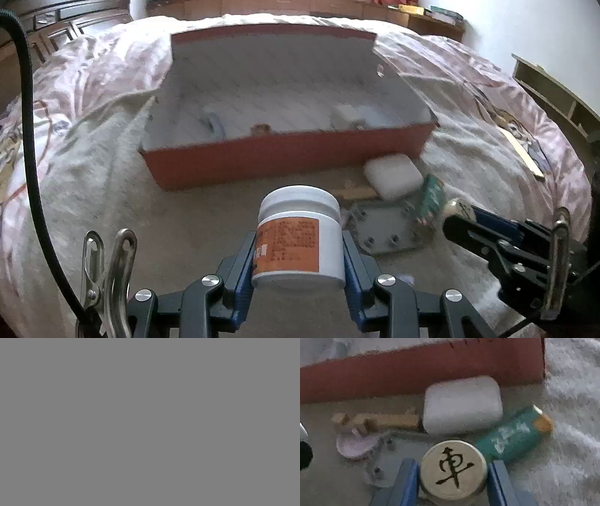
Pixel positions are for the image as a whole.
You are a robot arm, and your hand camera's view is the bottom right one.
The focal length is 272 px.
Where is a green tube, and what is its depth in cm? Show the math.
Location: (512, 439)
Edges: (505, 422), (526, 452)
Size in pixels = sqrt((526 - 505)**2 + (452 - 422)**2) = 37 px
Actual size ~ 2.3 cm
Distance from the camera = focal length * actual size / size in pixels = 272 * 2.3 / 37 = 16.9 cm
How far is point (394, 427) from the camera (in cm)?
19.4
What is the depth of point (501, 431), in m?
0.165
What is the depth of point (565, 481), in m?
0.143
